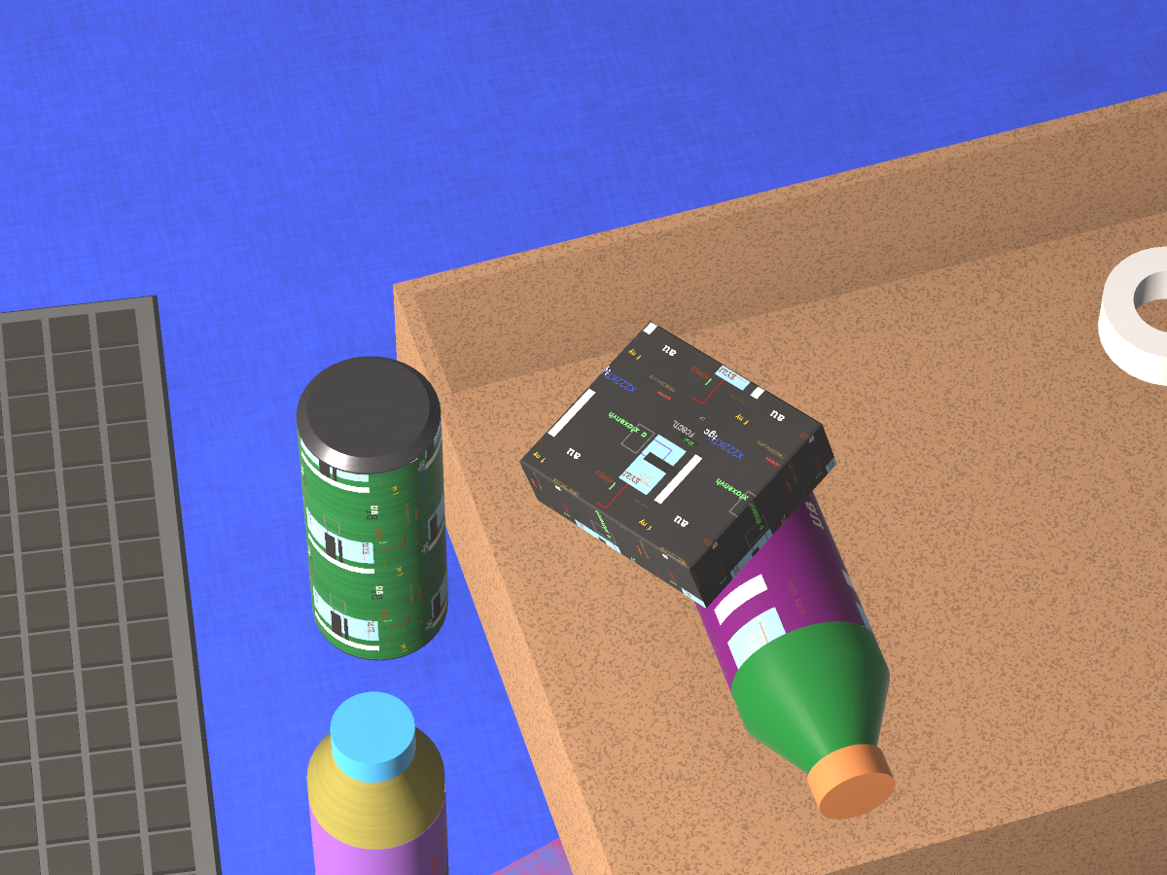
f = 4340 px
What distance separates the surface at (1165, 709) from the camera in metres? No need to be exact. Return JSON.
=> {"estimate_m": 1.7}
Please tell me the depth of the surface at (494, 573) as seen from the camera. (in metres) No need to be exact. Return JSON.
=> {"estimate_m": 1.6}
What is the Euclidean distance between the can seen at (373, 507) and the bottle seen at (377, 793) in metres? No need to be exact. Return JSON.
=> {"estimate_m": 0.1}
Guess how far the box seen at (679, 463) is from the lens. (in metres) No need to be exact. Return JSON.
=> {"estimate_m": 1.6}
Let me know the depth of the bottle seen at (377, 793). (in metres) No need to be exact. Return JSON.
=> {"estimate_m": 1.5}
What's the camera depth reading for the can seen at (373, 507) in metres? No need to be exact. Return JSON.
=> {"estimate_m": 1.6}
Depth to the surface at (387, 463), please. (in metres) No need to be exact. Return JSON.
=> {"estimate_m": 1.6}
